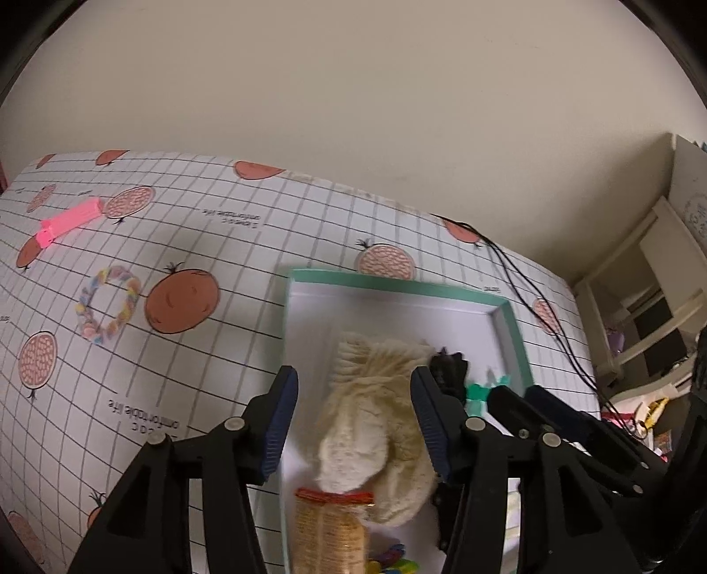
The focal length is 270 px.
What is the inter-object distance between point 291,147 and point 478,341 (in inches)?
12.45

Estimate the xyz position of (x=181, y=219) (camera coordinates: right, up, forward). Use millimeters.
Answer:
(-174, 83, 231)

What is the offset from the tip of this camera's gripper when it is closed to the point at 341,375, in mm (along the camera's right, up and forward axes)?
(-6, -17, 53)

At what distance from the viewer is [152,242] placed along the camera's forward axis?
0.209 metres

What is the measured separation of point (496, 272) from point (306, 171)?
281 mm

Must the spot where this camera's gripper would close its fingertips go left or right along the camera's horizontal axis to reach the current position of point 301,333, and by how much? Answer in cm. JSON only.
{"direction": "left", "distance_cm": 3.8}

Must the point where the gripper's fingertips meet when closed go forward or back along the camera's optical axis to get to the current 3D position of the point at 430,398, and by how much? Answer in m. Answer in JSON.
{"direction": "back", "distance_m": 0.042}

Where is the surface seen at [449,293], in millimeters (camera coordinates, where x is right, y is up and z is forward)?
(94, 6, 248)

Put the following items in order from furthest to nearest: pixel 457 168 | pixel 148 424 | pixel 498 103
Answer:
pixel 457 168 → pixel 498 103 → pixel 148 424

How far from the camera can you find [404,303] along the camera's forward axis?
244 millimetres

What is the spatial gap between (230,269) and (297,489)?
0.181 meters

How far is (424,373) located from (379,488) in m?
0.099

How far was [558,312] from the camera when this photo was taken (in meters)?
0.316

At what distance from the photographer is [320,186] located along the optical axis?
12.09 inches

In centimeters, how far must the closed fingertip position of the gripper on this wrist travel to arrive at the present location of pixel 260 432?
6.5

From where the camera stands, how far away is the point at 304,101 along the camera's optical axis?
0.837 ft

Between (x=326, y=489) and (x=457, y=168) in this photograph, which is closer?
(x=326, y=489)

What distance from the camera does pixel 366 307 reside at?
232 mm

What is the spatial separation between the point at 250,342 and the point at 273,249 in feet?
0.305

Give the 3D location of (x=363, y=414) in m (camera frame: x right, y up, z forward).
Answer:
(0.008, -0.071, 0.158)

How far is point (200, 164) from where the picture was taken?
28.3cm

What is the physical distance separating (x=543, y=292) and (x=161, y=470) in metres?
0.441

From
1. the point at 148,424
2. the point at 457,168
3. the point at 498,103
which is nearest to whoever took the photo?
the point at 148,424

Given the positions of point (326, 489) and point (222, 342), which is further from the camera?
point (222, 342)

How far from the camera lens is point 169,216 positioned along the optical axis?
0.229 meters

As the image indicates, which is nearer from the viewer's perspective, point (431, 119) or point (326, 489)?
point (326, 489)

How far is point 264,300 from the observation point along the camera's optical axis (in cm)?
21.1
